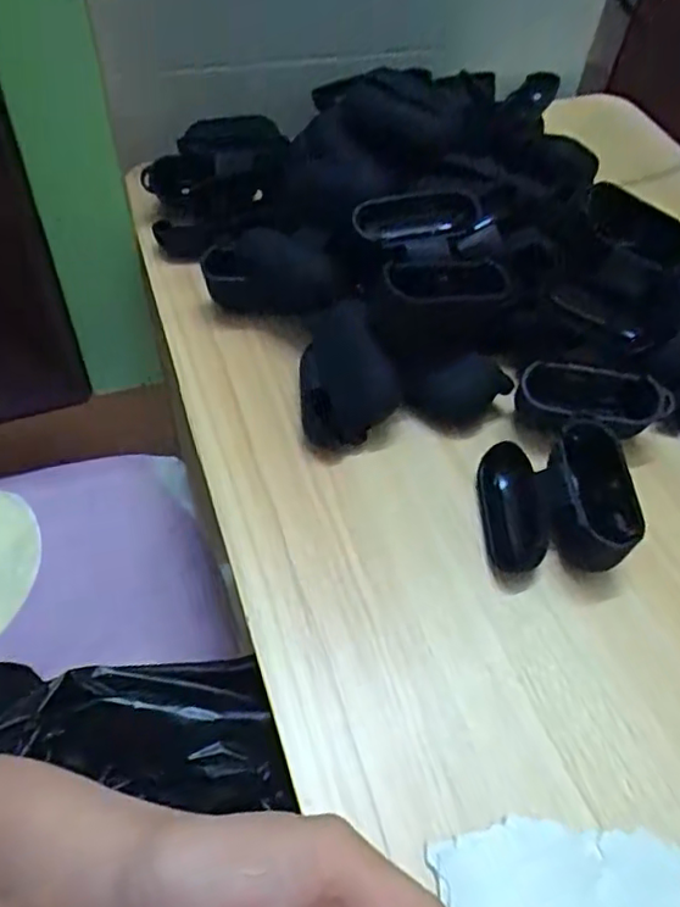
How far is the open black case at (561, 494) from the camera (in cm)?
32.4
